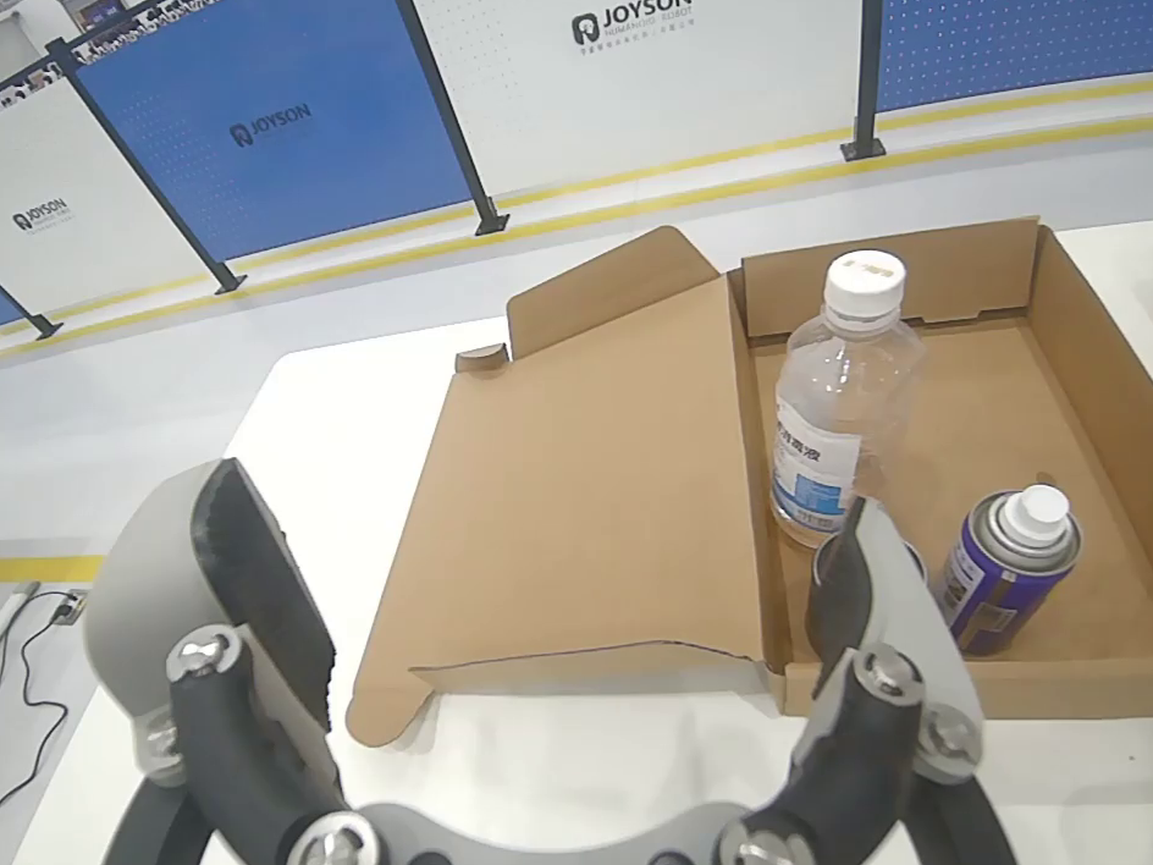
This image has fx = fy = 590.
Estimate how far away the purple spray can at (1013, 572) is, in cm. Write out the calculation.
Actual span: about 4.5 cm
Edges: (960, 529), (1045, 599)
Apparent span = sqrt((1045 - 960)^2 + (599 - 529)^2) = 110 px
Distance from the camera = focal length * actual span / apparent span = 590 * 4.5 / 110 = 24.1 cm
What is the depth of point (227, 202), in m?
2.619
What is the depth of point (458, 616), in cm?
38.4
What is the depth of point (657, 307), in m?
0.471
